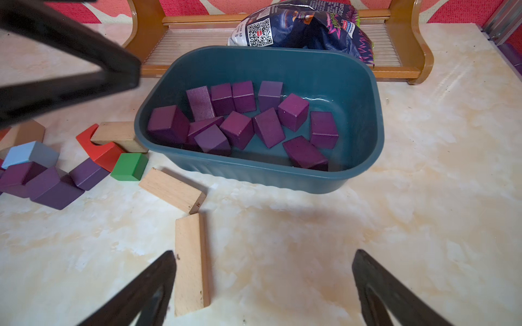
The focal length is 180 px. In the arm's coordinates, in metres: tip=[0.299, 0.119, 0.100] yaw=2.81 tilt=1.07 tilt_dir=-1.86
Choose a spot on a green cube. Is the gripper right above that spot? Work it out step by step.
Green cube: pixel (130, 166)
Where the gripper would land: (270, 274)
Gap right in the picture ≈ -0.170 m
Gap up in the picture ≈ 0.106 m
Picture right, in the arm's axes = (cos(yaw), sin(yaw)) = (cos(2.81), sin(2.81)) = (-0.946, 0.326)
Picture up, in the arm's axes = (-sin(yaw), cos(yaw)) = (-0.326, -0.946)
Move = gap right × picture right + gap up × picture up = -0.170 × (-0.946, 0.326) + 0.106 × (-0.326, -0.946) = (0.126, -0.156) m
Target = tip + move = (0.299, 0.119) + (0.126, -0.156) = (0.425, -0.037) m
Length of the move = √(0.126² + (-0.156)²) = 0.201 m
Lined up (within 0.02 m)? 0.201 ≥ 0.02, so no
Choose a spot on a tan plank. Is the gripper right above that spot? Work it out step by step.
Tan plank: pixel (192, 262)
Where the gripper would land: (270, 274)
Gap right in the picture ≈ -0.070 m
Gap up in the picture ≈ 0.008 m
Picture right, in the arm's axes = (cos(yaw), sin(yaw)) = (cos(2.81), sin(2.81)) = (-0.946, 0.326)
Picture up, in the arm's axes = (-sin(yaw), cos(yaw)) = (-0.326, -0.946)
Move = gap right × picture right + gap up × picture up = -0.070 × (-0.946, 0.326) + 0.008 × (-0.326, -0.946) = (0.064, -0.030) m
Target = tip + move = (0.299, 0.119) + (0.064, -0.030) = (0.363, 0.089) m
Length of the move = √(0.064² + (-0.030)²) = 0.071 m
Lined up (within 0.02 m)? 0.071 ≥ 0.02, so no
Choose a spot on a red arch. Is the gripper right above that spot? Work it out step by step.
Red arch: pixel (98, 152)
Where the gripper would land: (270, 274)
Gap right in the picture ≈ -0.206 m
Gap up in the picture ≈ 0.117 m
Picture right, in the arm's axes = (cos(yaw), sin(yaw)) = (cos(2.81), sin(2.81)) = (-0.946, 0.326)
Picture up, in the arm's axes = (-sin(yaw), cos(yaw)) = (-0.326, -0.946)
Move = gap right × picture right + gap up × picture up = -0.206 × (-0.946, 0.326) + 0.117 × (-0.326, -0.946) = (0.157, -0.178) m
Target = tip + move = (0.299, 0.119) + (0.157, -0.178) = (0.456, -0.059) m
Length of the move = √(0.157² + (-0.178)²) = 0.237 m
Lined up (within 0.02 m)? 0.237 ≥ 0.02, so no
